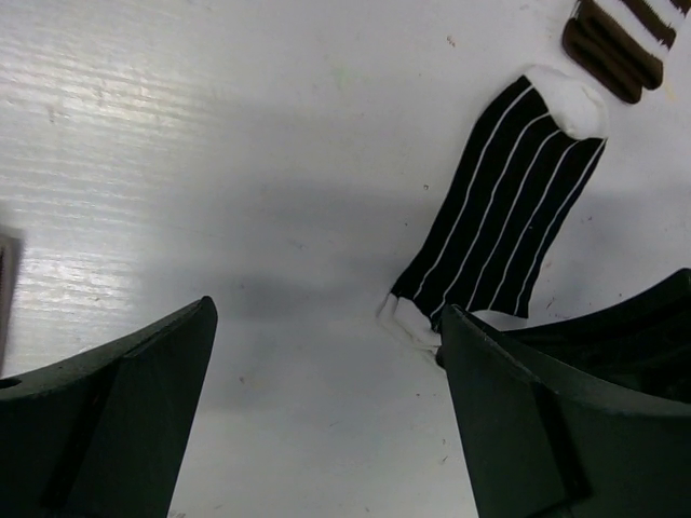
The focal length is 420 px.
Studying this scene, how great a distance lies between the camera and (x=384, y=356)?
24.7 cm

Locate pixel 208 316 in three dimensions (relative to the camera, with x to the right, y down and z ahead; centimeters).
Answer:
(-4.6, 1.9, 14.4)

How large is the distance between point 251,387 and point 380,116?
158 mm

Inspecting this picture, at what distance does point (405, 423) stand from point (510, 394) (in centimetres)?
18.8

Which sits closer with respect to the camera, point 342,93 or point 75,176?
point 75,176

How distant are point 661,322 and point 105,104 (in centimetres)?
24.6

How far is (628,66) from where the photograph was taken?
24.5cm

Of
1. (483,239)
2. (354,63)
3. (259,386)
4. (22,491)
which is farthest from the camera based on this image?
(483,239)

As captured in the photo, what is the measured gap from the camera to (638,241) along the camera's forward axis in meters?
0.29

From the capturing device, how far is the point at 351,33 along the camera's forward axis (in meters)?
0.20

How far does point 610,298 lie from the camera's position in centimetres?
29.5

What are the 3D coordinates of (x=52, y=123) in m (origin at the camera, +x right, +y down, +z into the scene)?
(-0.121, -0.057, 0.173)

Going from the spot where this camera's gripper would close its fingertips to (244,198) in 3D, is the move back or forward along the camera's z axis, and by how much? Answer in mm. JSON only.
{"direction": "forward", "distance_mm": 54}

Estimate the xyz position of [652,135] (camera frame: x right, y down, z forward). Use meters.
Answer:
(0.203, -0.083, 0.275)

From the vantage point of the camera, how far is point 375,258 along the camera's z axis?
0.23 m

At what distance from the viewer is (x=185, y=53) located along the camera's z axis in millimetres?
183

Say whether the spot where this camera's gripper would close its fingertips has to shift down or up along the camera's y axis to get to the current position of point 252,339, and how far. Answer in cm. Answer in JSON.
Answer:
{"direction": "down", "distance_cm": 2.3}

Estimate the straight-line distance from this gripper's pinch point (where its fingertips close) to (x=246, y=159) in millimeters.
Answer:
92

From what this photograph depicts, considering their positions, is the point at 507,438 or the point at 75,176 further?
the point at 75,176

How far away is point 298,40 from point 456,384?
0.543 feet

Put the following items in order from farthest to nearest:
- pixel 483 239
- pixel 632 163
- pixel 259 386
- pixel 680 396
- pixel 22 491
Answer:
pixel 632 163 → pixel 483 239 → pixel 259 386 → pixel 680 396 → pixel 22 491

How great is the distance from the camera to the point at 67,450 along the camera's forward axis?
0.07 metres

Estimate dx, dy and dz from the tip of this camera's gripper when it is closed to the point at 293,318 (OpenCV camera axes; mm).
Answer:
(-21, 13, 75)

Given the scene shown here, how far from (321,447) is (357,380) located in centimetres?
4.5

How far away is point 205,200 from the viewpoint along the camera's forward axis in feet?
0.65
